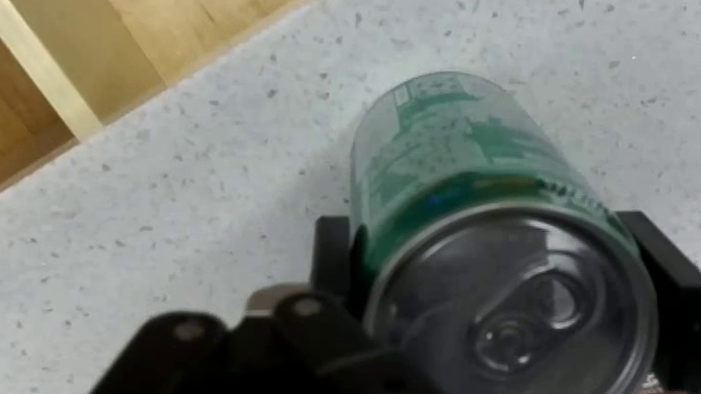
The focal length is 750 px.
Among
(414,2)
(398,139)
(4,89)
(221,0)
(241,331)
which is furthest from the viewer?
(4,89)

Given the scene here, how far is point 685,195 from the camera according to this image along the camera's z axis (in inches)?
9.48

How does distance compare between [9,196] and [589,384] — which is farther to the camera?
[9,196]

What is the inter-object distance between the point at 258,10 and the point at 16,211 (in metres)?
0.172

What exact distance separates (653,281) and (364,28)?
0.360 feet

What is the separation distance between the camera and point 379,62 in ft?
0.717

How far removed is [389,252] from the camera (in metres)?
0.138

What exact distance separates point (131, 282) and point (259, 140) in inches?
2.55

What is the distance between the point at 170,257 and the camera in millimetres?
240

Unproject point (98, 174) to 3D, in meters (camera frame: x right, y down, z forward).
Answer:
(-0.077, -0.007, 0.228)

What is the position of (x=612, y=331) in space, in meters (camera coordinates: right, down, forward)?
(0.048, 0.025, 0.140)

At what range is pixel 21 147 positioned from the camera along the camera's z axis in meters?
1.050

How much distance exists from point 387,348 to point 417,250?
0.033m

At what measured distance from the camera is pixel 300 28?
21.3 centimetres

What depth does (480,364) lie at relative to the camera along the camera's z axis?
14.1 centimetres

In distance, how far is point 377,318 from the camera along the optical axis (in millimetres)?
138

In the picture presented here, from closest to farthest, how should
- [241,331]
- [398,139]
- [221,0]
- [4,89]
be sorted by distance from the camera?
[241,331] < [398,139] < [221,0] < [4,89]

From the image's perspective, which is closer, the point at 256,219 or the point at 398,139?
the point at 398,139

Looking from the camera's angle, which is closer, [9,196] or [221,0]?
[9,196]

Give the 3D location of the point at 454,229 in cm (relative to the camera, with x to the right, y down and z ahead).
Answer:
(1.9, 0.6, 13.5)

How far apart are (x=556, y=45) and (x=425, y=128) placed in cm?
6.9

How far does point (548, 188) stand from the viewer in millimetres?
140
